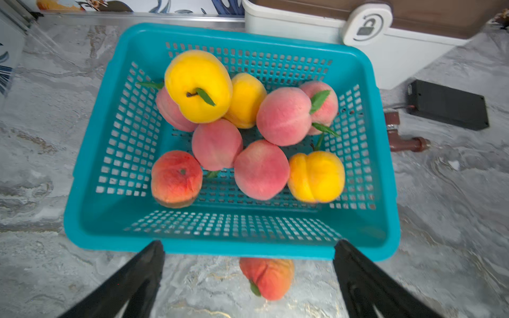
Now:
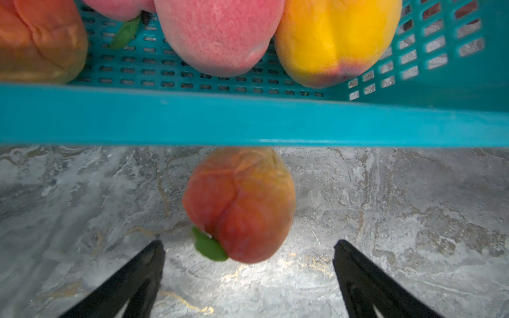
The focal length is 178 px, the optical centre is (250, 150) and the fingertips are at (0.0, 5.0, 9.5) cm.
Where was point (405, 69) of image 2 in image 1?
[351, 202]
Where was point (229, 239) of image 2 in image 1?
[262, 286]
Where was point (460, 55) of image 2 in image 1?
[369, 208]
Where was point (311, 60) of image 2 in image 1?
[302, 197]
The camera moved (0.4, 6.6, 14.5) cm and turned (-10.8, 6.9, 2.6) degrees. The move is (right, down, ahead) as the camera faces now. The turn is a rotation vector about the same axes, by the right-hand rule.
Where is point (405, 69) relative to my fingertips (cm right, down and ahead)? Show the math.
Same point in image 1: (351, 202)
Lens distortion: small, but non-square pixels can throw off triangulation
Depth: about 12.2 cm
Right of the camera: about 10.6 cm
Down from the camera: about -5.2 cm
From the fingertips = (right, down, depth) - fingertips = (10.6, -5.2, 12.2) - (0.0, 5.0, 9.5) = (10.6, -10.2, 2.7) cm
Between the fingers? no
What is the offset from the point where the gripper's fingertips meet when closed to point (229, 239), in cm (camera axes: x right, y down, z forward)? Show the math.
Same point in image 1: (262, 286)
Lens distortion: small
Corrected for the turn = (262, 286) rotated by (10.8, -6.9, -2.6) degrees = (245, 239)
Parallax in x = 245 - 229 = 16 px
Pixels from centre = 245 - 250 = -5 px
Depth = (focal length * move right - pixels from centre * move ahead) / parallax = (178 * 0.4 - (-5) * 14.5) / 16 = (71.2 - (-72.5)) / 16 = 143.7 / 16 = 9.0 cm
Right of the camera: about -1.1 cm
Down from the camera: about 4.2 cm
From the fingertips = (right, down, depth) - fingertips = (-1.1, 4.2, 9.0) - (0.0, 5.0, 9.5) = (-1.1, -0.8, -0.5) cm
Between the fingers? yes
